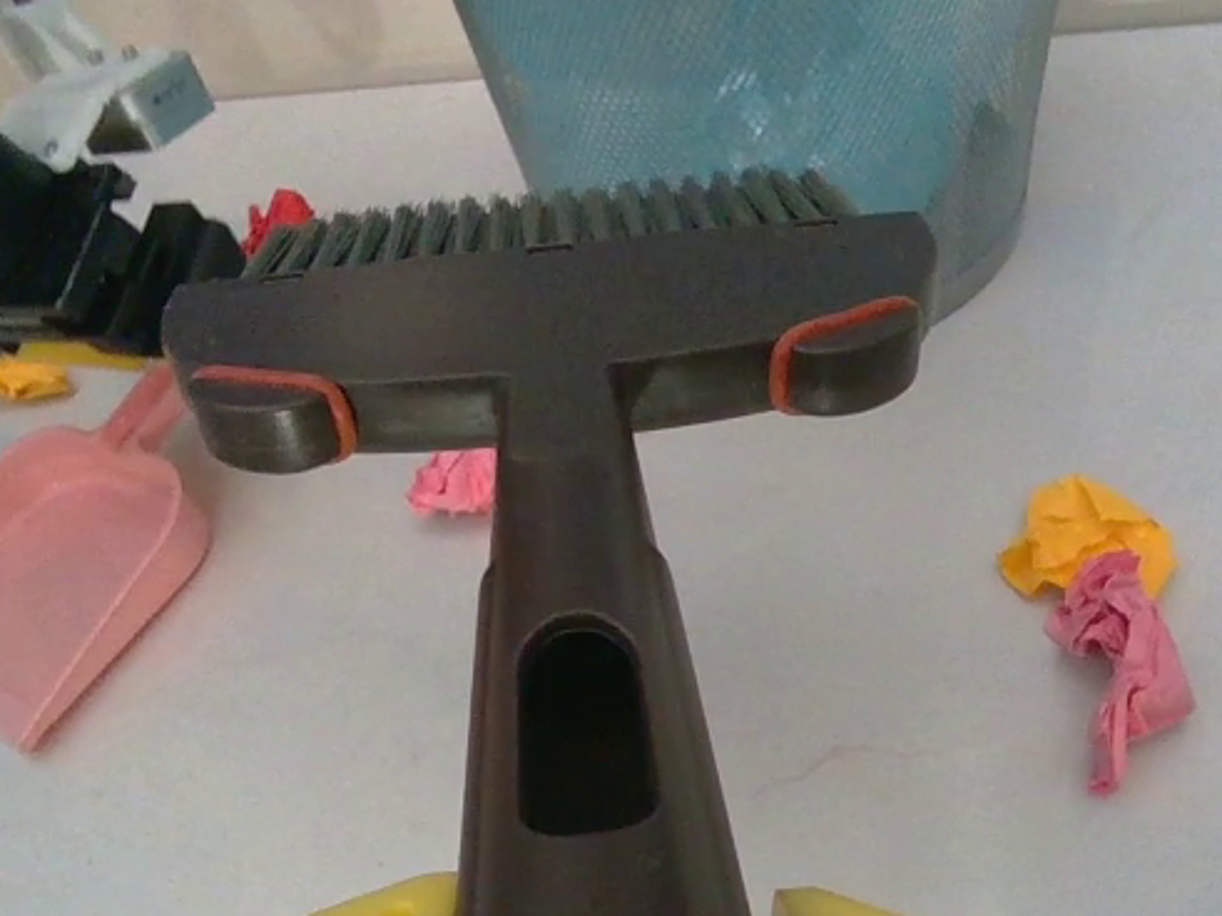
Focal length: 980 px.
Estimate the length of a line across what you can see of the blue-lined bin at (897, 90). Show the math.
Actual size ≈ 20.0 cm
Opposite edges: (516, 148), (1031, 148)
Size in pixels = 1031 − 516 = 515 px
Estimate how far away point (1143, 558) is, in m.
0.293
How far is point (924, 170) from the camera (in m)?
0.343
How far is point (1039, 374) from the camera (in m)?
0.368
